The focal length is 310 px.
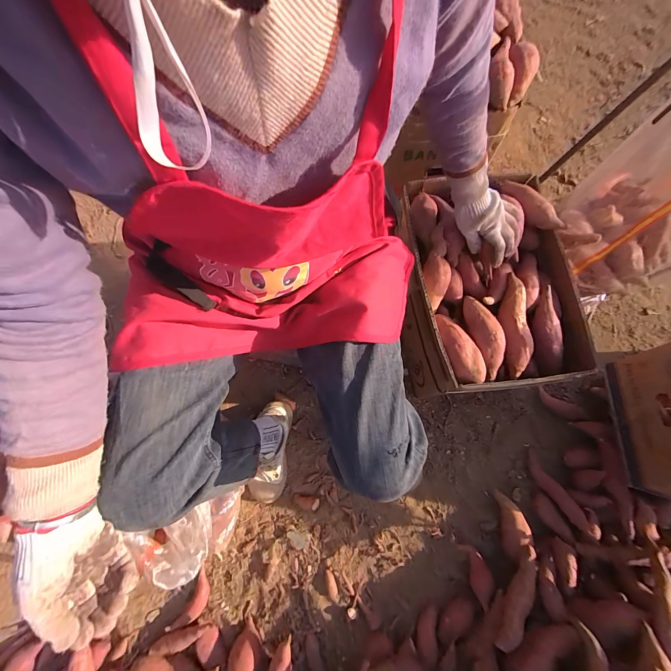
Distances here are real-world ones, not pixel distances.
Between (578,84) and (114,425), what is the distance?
1541 mm

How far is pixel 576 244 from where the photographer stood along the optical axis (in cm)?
67.4

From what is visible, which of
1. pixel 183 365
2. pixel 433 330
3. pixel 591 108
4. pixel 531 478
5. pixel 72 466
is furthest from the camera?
pixel 591 108

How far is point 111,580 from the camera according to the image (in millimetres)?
351

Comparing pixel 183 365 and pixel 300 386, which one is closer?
pixel 183 365

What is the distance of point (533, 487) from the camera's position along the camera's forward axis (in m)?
0.748

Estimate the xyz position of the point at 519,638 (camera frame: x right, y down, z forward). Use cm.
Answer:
(35.0, 57.6, 58.8)

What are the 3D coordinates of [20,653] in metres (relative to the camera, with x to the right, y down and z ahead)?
(-0.643, 0.648, 0.632)

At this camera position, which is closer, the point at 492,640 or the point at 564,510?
the point at 492,640

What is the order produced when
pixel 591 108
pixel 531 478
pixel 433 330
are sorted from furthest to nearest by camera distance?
pixel 591 108
pixel 531 478
pixel 433 330

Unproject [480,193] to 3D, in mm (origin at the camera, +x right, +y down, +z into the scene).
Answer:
(239, -234, 510)

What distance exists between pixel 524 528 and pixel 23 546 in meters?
0.851

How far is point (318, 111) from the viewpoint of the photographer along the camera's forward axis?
7.51 inches

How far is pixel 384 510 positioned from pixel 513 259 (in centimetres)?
64.6

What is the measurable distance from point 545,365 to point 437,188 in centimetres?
40.6

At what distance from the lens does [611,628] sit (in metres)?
0.560

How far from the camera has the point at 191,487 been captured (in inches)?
15.35

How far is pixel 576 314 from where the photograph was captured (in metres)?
0.599

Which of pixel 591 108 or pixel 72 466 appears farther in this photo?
pixel 591 108

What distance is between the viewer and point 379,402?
0.377 metres

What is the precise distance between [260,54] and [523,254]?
66.0 centimetres

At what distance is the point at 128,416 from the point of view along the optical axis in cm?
36.4

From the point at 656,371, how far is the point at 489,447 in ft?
1.236
